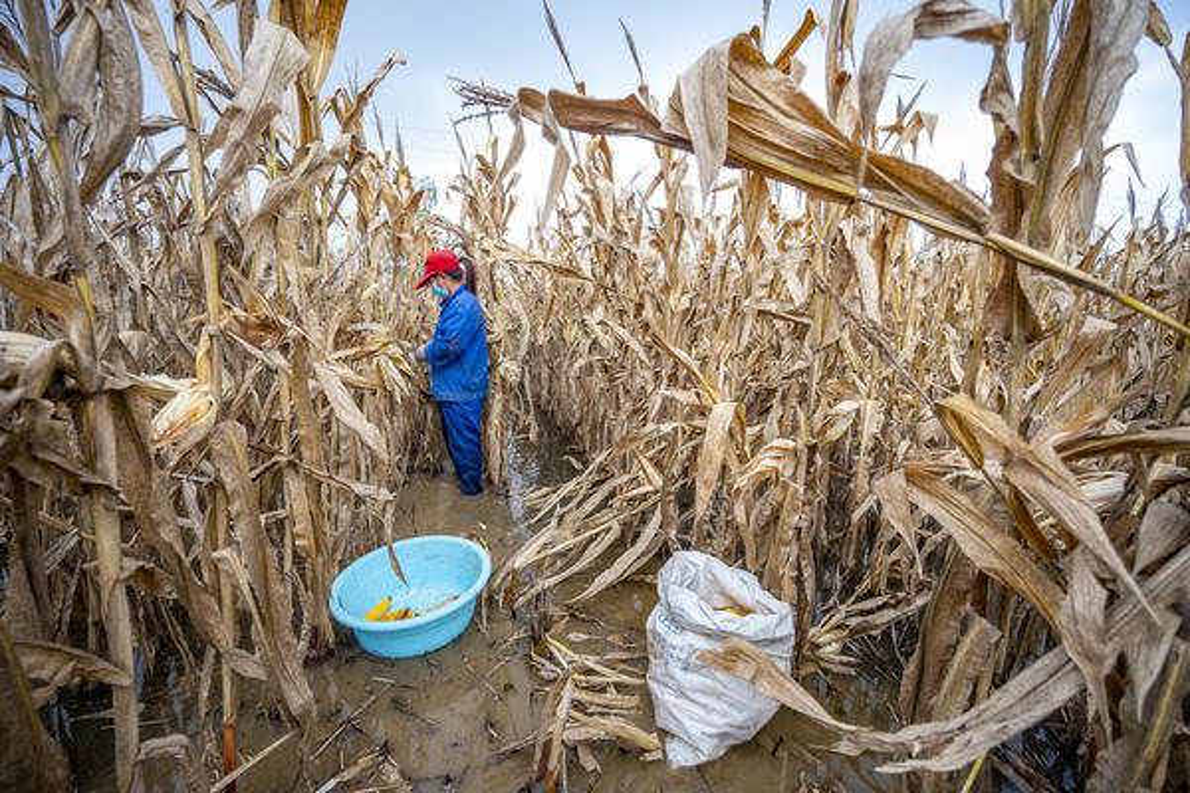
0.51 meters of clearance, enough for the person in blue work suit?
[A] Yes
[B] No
A
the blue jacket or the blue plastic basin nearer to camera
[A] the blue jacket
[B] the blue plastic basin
B
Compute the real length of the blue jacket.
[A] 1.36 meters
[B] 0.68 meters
B
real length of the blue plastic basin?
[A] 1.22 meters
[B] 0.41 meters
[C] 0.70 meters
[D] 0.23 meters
C
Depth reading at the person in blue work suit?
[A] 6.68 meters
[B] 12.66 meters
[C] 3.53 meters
C
